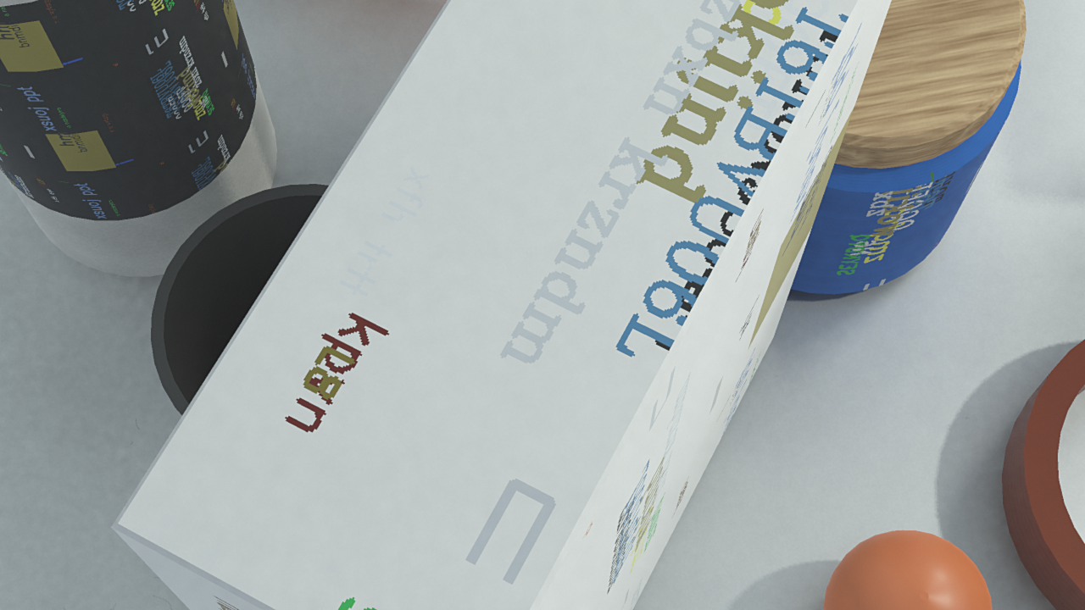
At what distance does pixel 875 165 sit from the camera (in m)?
0.427

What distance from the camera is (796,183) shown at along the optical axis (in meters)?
0.318

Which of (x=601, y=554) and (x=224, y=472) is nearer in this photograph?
(x=224, y=472)

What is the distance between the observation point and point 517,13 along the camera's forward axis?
274 millimetres

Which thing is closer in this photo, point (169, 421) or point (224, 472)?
point (224, 472)

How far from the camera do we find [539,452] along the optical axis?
247 mm

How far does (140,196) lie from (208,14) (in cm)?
6.1

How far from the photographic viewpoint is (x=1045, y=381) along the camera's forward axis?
18.46 inches

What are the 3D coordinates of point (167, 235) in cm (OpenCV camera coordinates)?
(-10.5, -2.0, 48.4)

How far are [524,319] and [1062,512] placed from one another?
25.0 cm

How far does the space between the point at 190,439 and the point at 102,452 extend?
0.251 m

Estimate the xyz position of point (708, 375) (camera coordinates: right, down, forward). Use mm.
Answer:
(32, 14, 335)

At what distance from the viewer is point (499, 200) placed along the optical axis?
0.262 metres

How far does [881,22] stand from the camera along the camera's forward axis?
329 millimetres

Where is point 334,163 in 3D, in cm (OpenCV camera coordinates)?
(-6.2, -4.2, 52.0)

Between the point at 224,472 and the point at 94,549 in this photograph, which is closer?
the point at 224,472

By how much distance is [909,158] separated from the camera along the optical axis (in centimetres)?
42.5

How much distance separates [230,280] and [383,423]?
0.194 m

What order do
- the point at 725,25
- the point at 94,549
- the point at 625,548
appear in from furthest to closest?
the point at 94,549 → the point at 625,548 → the point at 725,25

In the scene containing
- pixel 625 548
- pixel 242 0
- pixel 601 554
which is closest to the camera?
pixel 601 554

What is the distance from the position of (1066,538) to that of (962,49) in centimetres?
13.1

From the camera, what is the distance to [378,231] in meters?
0.260

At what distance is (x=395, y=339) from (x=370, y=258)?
13 mm
